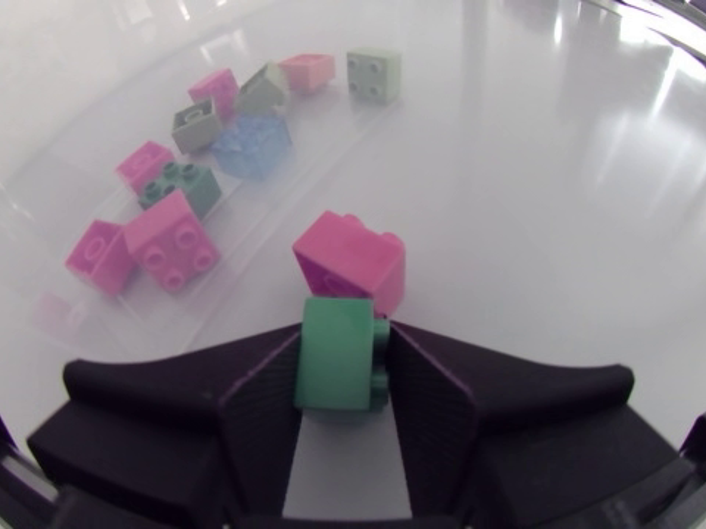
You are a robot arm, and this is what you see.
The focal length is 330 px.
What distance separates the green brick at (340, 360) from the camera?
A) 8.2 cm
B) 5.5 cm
A)
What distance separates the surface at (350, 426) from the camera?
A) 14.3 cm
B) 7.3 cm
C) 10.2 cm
C)
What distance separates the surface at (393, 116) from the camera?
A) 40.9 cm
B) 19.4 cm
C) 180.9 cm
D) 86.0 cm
B)
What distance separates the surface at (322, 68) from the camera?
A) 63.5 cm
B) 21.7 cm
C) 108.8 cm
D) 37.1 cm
B)
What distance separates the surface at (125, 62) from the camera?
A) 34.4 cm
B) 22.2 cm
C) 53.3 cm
A)
